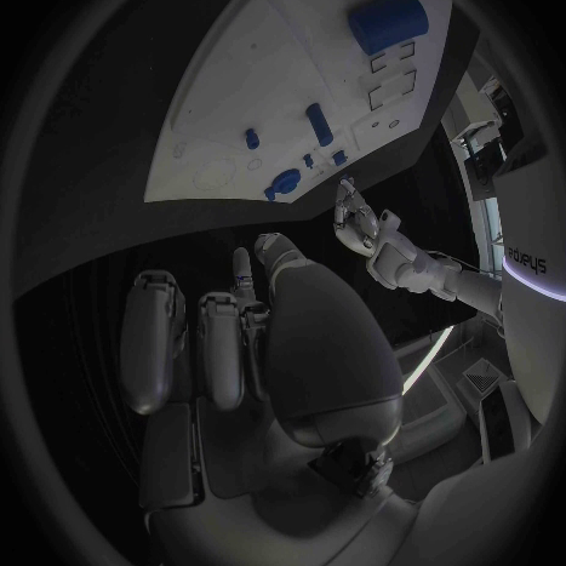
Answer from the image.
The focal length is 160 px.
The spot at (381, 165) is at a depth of 436 mm.
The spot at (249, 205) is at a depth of 366 mm.
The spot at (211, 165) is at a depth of 178 mm.
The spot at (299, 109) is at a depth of 135 mm.
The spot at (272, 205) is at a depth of 436 mm.
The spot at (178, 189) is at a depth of 184 mm.
